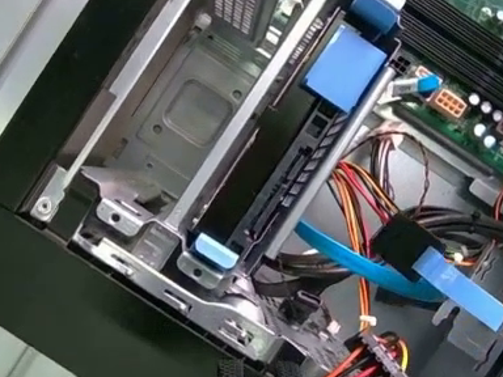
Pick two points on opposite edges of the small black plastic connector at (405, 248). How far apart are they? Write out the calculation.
True size ≈ 1.3 cm
Opposite edges: (392, 265), (421, 228)
Size in pixels = √((421 - 392)² + (265 - 228)²) = 47 px
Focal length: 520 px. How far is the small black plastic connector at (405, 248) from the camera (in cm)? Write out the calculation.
Depth = focal length × true size / size in pixels = 520 × 1.3 / 47 = 14.4 cm
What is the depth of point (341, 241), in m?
0.346
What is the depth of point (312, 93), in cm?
19.2
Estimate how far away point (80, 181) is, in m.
0.179
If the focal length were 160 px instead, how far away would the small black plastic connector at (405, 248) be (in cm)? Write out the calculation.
Depth = focal length × true size / size in pixels = 160 × 1.3 / 47 = 4.4 cm
